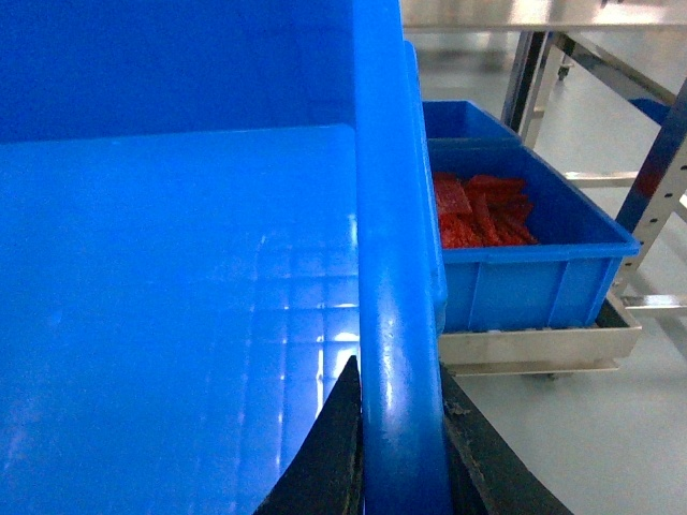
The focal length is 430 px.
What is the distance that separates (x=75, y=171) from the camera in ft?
0.99

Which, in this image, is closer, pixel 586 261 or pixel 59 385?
pixel 59 385

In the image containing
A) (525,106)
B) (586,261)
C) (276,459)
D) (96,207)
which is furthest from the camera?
(525,106)

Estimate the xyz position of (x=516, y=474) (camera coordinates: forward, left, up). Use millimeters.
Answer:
(67, -26, -33)

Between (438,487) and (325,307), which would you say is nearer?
(438,487)

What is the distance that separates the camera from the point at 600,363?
773mm

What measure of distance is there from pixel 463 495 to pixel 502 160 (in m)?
1.09

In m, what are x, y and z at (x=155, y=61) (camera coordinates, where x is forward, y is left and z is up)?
(0.257, 0.118, 0.122)

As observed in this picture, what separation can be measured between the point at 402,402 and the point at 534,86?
1.38 meters

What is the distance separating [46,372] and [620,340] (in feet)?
2.70

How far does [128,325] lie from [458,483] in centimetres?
23.6

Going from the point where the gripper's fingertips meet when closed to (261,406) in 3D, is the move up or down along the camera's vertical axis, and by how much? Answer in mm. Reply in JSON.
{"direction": "down", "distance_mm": 53}

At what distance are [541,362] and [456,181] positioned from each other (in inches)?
17.97

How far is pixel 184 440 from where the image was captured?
8.98 inches

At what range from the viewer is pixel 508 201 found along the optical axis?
99.4 centimetres

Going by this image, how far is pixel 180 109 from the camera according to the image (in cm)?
29.4

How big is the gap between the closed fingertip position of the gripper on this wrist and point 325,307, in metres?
0.16

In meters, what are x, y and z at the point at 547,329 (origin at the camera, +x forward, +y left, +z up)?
(0.757, -0.346, -0.114)

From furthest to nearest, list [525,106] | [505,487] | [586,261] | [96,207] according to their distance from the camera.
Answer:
[525,106], [586,261], [96,207], [505,487]

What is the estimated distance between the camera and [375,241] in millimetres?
97

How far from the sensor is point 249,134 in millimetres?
306

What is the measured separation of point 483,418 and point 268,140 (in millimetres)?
266

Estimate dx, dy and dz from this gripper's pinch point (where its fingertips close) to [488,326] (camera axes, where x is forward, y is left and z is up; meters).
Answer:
(0.651, -0.231, -0.085)

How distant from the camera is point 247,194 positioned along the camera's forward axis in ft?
0.95

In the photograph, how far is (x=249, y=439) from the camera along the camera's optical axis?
224 mm

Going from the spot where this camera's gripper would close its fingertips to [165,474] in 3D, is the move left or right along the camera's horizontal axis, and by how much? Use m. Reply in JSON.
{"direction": "left", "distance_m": 0.105}

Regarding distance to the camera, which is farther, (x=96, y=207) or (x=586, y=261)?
(x=586, y=261)
